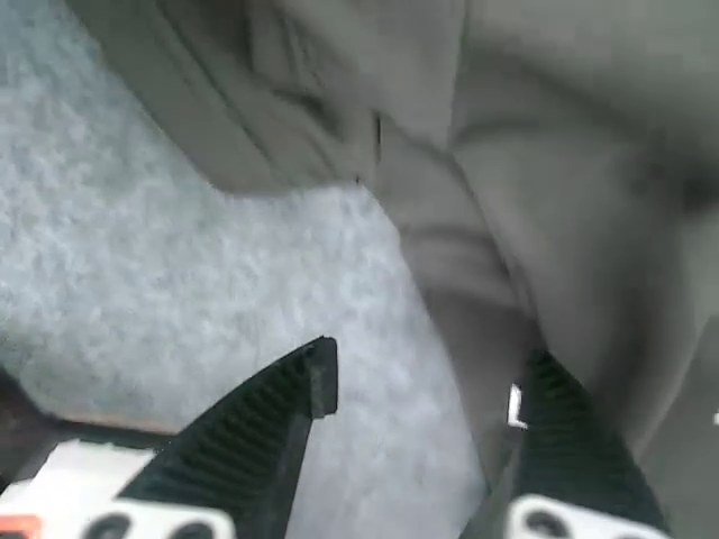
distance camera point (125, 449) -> I'd estimate 20.2 centimetres.
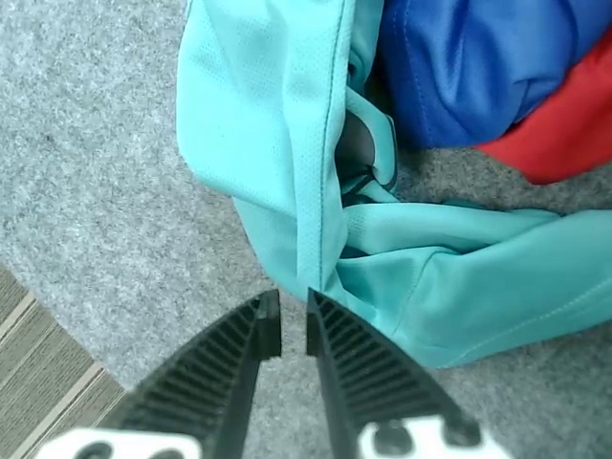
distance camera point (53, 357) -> I'd estimate 105.5 centimetres.
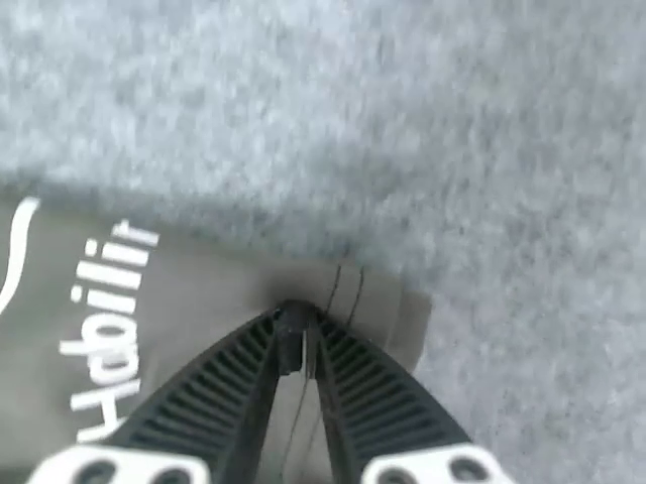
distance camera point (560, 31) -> I'd estimate 12.3 centimetres.
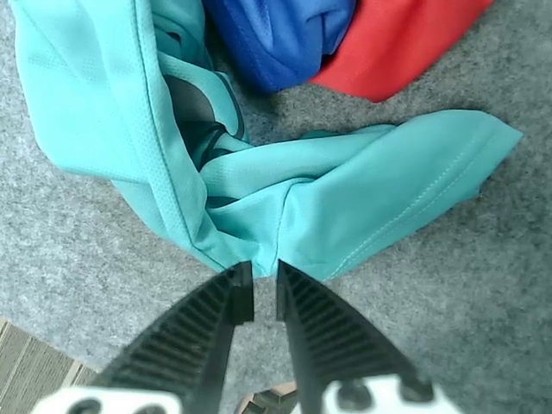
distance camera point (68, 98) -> I'd estimate 16.3 centimetres.
